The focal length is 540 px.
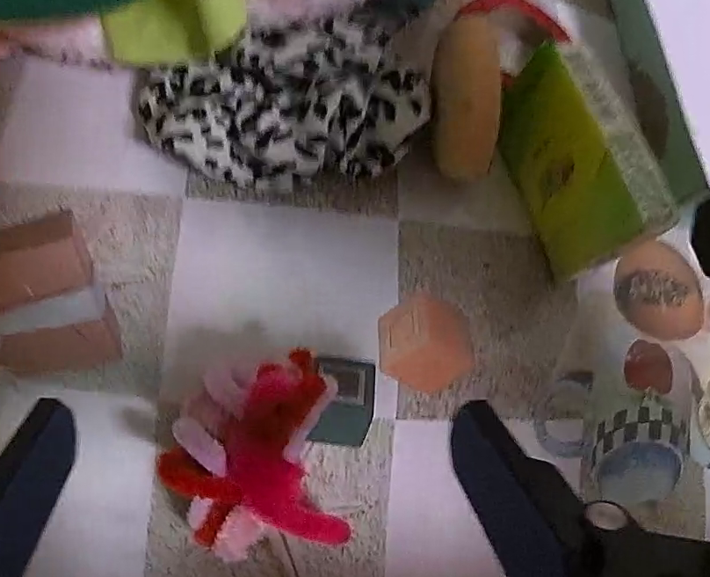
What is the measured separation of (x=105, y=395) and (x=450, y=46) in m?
0.141

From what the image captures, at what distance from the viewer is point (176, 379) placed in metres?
0.138

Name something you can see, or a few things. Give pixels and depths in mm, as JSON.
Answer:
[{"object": "table", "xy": [279, 265], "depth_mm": 153}, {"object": "black-and-white fabric", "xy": [288, 115], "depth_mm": 145}]

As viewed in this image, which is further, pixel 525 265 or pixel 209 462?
pixel 525 265

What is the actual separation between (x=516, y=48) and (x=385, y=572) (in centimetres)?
19.4

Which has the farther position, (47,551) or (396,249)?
(396,249)

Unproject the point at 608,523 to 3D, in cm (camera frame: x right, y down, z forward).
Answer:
(4.2, 3.7, 7.4)

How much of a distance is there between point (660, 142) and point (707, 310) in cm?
7.0

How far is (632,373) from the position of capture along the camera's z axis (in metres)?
0.170

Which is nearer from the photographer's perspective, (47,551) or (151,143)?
(47,551)

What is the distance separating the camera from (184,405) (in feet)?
0.425

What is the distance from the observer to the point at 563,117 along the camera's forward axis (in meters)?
0.150

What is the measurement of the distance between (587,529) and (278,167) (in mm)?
117

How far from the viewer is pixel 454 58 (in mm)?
147

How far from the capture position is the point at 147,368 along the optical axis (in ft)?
0.450

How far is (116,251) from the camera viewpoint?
0.144 meters

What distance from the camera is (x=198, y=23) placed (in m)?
0.138

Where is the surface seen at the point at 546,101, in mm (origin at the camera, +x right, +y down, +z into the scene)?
(62, -56, 154)
